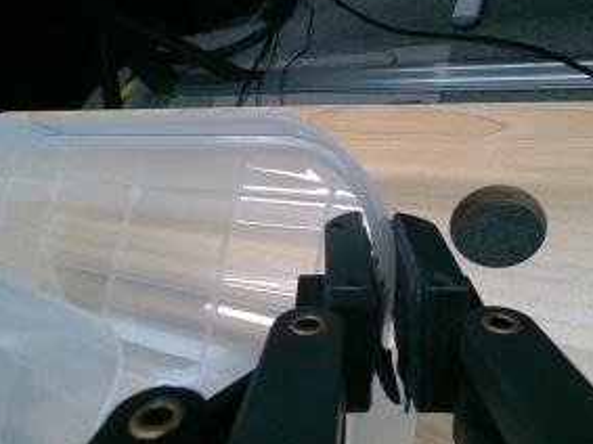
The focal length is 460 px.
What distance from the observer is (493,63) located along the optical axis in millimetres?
1095

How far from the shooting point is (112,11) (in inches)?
51.34

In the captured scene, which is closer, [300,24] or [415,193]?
[415,193]

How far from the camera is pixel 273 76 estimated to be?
4.661ft

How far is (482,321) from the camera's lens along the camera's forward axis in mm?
68

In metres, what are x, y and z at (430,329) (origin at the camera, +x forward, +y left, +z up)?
(0.075, -0.023, -0.018)

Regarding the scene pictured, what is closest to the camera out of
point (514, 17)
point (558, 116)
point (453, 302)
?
point (453, 302)

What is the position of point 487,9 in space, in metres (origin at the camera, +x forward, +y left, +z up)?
(1.185, -0.519, 0.580)

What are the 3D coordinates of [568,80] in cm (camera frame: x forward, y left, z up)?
(98.5, -62.7, 32.6)

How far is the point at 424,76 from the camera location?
1.18 metres

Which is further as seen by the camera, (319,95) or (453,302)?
(319,95)

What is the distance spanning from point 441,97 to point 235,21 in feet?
2.54

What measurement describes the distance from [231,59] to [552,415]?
1599 mm

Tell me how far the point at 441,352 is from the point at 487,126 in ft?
0.75

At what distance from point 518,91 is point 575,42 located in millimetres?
185

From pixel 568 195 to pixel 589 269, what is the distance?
4.2cm

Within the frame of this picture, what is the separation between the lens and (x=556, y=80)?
999 mm

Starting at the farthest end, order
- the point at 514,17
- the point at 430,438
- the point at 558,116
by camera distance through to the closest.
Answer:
the point at 514,17
the point at 558,116
the point at 430,438

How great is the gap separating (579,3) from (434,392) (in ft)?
4.40

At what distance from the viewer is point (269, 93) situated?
139.3 centimetres

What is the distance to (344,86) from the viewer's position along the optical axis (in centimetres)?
127.9

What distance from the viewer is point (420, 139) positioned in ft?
0.93

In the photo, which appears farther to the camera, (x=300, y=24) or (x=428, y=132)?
(x=300, y=24)
